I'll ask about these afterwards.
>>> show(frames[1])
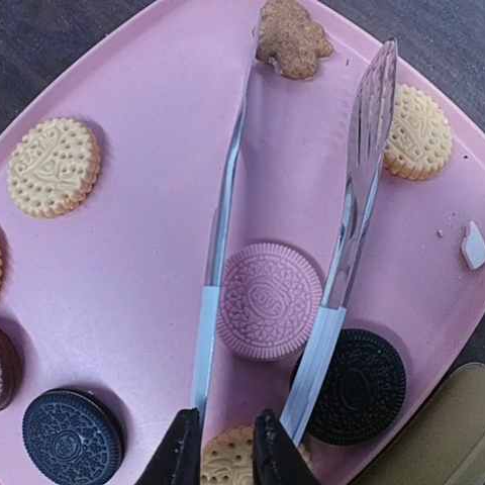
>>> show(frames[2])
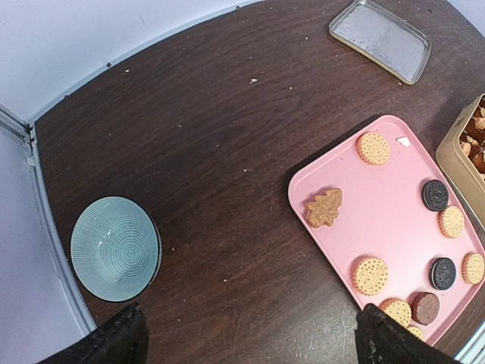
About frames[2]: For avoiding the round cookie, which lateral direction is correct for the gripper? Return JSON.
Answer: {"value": "left"}
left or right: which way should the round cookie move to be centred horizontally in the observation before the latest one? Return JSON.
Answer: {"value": "right"}
